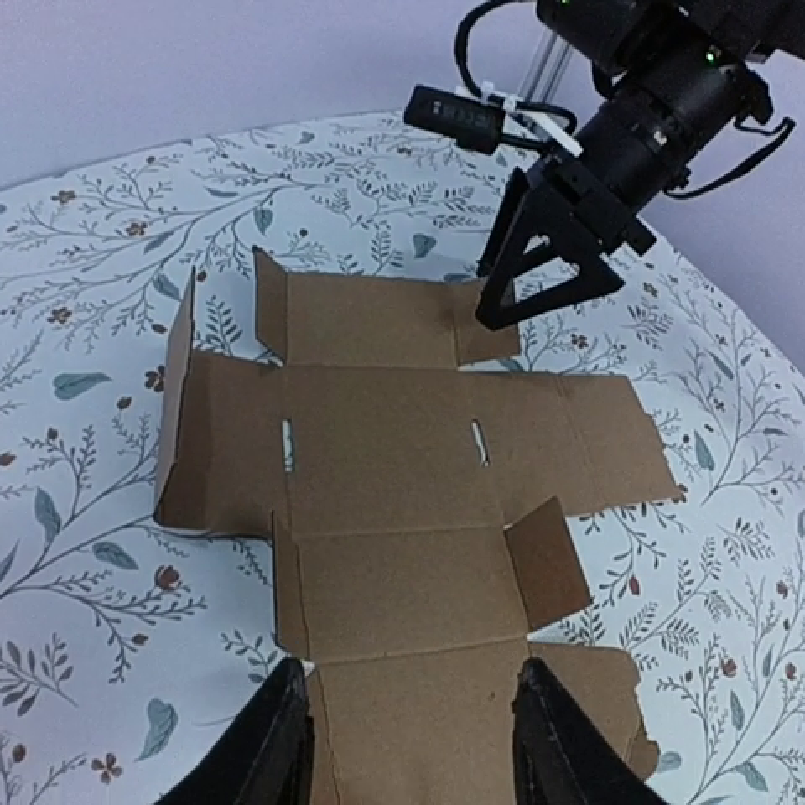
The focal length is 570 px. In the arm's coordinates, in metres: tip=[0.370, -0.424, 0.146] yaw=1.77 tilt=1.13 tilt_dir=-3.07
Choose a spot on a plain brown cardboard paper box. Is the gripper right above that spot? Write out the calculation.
Plain brown cardboard paper box: at (428, 485)
Going straight down, the gripper lands at: (314, 736)
Offset right in the image ≈ 0.048 m
Offset up in the image ≈ 0.128 m
Image right, in the arm's axes = (cos(yaw), sin(yaw)) = (cos(1.77), sin(1.77)) = (-0.198, 0.980)
Image up, in the arm's axes = (-sin(yaw), cos(yaw)) = (-0.980, -0.198)
Move = offset right · image right + offset up · image up = 0.048 · (-0.198, 0.980) + 0.128 · (-0.980, -0.198) = (-0.135, 0.022) m
Target = tip + move = (0.370, -0.424) + (-0.135, 0.022) = (0.235, -0.402) m
Distance to move = √((-0.135)² + 0.022²) = 0.137 m
Lined up (within 0.02 m)? 0.137 ≥ 0.02, so no
